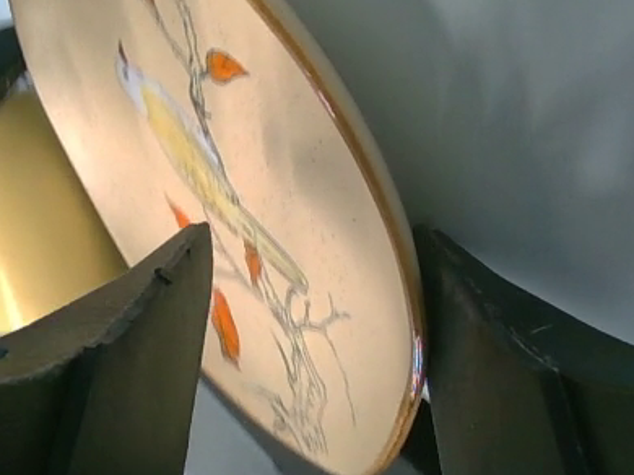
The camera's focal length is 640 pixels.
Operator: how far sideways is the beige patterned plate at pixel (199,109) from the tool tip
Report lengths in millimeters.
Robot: About 26 millimeters to the left.
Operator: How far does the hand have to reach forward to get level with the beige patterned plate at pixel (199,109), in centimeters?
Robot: 3.0 centimeters along the approach axis.
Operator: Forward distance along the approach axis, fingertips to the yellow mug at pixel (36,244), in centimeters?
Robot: Around 5.7 centimeters forward.
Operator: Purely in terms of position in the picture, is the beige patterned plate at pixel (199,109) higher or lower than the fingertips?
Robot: The beige patterned plate at pixel (199,109) is higher in the picture.
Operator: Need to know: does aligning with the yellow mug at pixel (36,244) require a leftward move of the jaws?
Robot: yep
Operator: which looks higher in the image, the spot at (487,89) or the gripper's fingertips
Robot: The spot at (487,89) is higher in the image.
